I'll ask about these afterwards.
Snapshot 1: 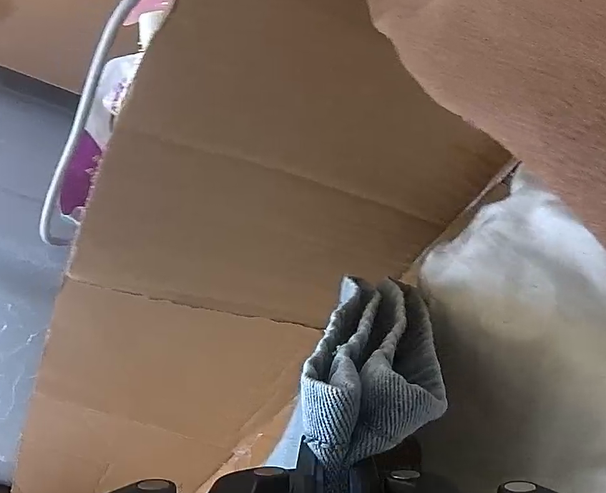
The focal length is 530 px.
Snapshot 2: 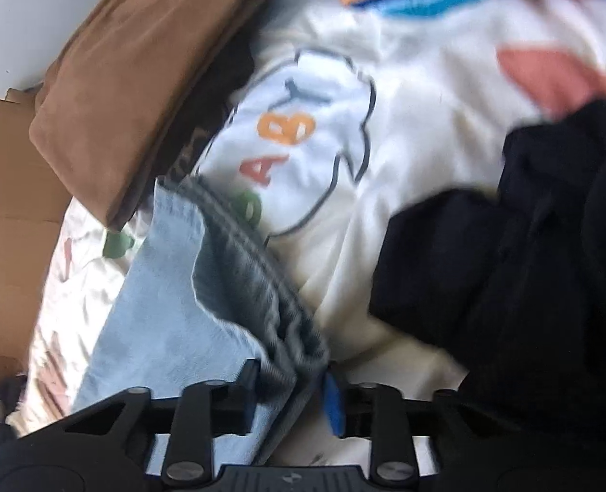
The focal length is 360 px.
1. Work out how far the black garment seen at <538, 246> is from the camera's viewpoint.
approx. 10.4 centimetres
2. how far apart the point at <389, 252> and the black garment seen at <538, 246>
approx. 7.3 centimetres
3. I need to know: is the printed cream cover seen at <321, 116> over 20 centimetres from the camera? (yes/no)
yes
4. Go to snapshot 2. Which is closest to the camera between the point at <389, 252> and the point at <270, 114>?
the point at <389, 252>
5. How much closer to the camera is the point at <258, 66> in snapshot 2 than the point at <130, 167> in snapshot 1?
4.7 centimetres
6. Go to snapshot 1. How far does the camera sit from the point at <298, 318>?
approx. 43.3 centimetres
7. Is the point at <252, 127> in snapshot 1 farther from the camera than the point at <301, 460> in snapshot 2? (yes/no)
yes
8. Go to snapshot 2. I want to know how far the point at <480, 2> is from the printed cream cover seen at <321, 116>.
approx. 13.5 centimetres
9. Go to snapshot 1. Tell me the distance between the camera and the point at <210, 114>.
approx. 31.0 centimetres
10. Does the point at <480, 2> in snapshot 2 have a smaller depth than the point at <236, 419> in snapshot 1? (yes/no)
yes
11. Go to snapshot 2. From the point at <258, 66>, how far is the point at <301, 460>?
approx. 30.0 centimetres
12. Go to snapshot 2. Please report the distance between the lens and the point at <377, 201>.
approx. 17.6 centimetres
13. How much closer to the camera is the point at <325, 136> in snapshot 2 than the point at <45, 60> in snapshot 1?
34.2 centimetres
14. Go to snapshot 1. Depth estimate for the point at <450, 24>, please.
approx. 17.3 centimetres
